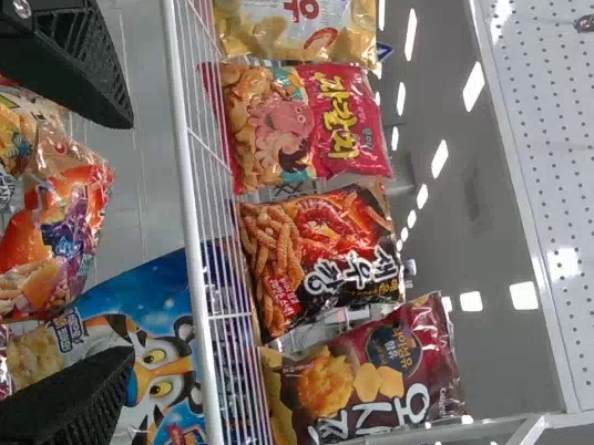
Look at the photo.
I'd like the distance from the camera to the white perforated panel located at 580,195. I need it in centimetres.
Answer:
About 55.5 centimetres from the camera.
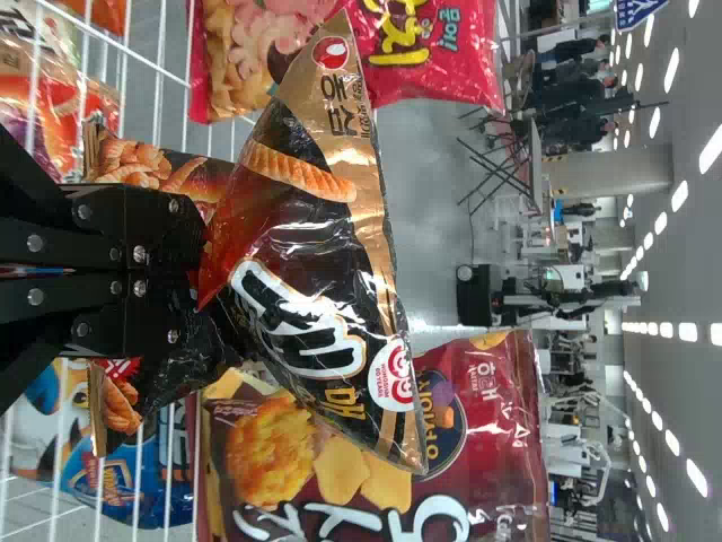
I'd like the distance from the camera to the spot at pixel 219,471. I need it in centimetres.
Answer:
About 29.5 centimetres from the camera.
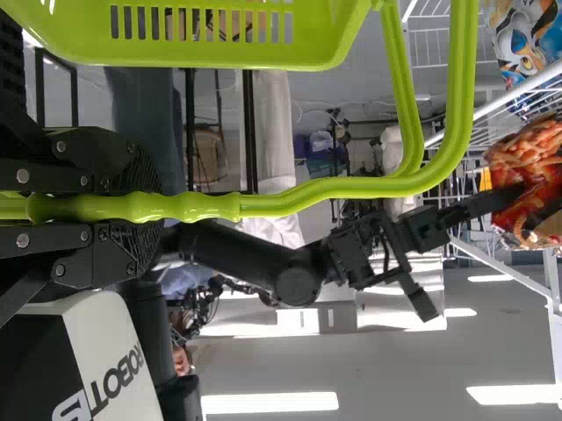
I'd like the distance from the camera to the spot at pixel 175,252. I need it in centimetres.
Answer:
About 53.1 centimetres from the camera.
